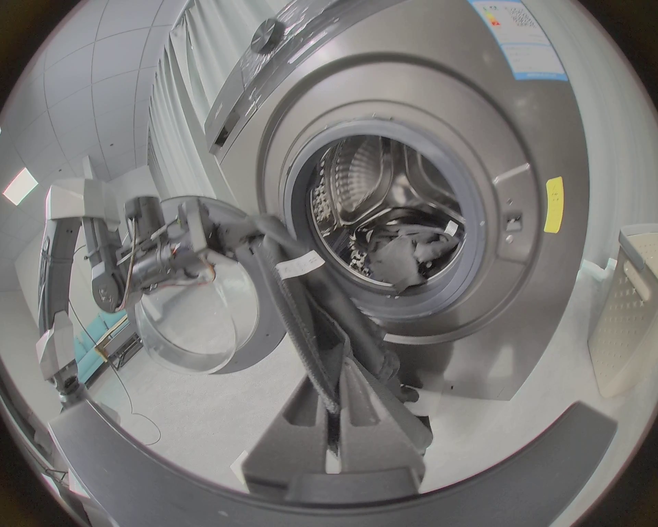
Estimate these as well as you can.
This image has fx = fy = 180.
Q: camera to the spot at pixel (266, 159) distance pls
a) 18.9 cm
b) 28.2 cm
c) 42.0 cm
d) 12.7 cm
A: b)
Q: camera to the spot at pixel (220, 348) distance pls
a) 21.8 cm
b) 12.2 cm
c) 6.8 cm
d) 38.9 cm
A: d)
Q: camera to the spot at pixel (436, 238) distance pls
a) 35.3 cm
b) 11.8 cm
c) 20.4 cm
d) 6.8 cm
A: a)
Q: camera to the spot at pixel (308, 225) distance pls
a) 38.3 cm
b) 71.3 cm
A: a)
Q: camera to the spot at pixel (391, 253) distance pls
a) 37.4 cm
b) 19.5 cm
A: a)
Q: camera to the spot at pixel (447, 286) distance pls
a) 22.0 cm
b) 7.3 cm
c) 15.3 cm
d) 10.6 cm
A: a)
